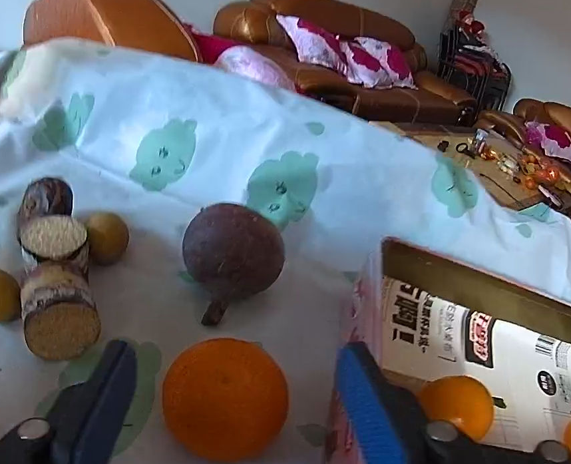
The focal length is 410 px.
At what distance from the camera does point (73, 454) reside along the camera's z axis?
0.059m

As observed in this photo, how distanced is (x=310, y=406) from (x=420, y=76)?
139.49 inches

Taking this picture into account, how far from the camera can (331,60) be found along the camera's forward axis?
2.229 meters

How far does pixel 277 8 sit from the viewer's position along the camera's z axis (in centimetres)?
236.3

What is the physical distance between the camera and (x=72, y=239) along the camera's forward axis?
171mm

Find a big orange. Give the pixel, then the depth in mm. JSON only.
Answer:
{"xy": [224, 398], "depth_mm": 128}

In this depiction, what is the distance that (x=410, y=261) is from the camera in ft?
0.716

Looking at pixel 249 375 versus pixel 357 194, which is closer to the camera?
pixel 249 375

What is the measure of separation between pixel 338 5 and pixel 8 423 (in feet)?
10.269

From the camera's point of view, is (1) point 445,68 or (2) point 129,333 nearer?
(2) point 129,333

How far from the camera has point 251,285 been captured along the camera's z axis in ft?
0.633

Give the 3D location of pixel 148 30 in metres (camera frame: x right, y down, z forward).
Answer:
(-0.379, -0.587, 1.029)

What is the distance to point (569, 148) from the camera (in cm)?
273.5

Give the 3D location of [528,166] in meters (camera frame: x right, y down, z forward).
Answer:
(1.239, -0.330, 1.790)

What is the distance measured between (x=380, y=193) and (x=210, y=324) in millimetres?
145

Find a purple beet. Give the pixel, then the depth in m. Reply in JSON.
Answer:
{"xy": [232, 253], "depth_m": 0.184}

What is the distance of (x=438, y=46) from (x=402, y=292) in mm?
4447

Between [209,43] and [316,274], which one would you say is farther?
[209,43]

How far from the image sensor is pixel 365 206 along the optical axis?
269 mm
